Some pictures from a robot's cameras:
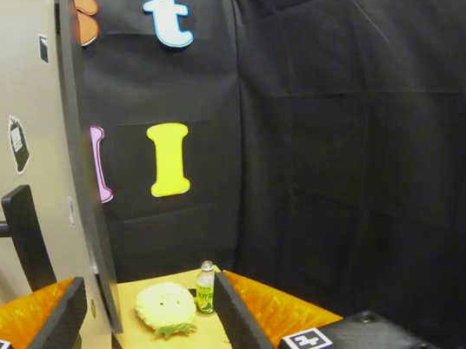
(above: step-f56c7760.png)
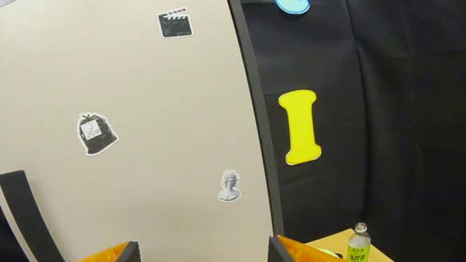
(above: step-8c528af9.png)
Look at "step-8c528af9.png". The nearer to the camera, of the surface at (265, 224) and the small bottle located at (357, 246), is the surface at (265, 224).
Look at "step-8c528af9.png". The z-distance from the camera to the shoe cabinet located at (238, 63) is 0.36m.
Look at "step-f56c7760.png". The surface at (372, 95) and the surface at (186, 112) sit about 0.65m from each other.
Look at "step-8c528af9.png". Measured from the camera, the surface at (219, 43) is 0.34m away.
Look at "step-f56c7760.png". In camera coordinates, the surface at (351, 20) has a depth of 0.71m.
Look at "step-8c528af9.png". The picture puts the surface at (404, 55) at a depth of 0.85m.
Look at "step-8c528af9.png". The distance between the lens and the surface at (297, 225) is 1.08m.
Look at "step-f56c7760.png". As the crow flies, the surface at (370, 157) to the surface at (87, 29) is 1.01m.
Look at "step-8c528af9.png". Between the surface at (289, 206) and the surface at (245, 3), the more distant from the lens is the surface at (289, 206).
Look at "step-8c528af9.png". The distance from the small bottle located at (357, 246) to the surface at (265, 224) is 0.42m.
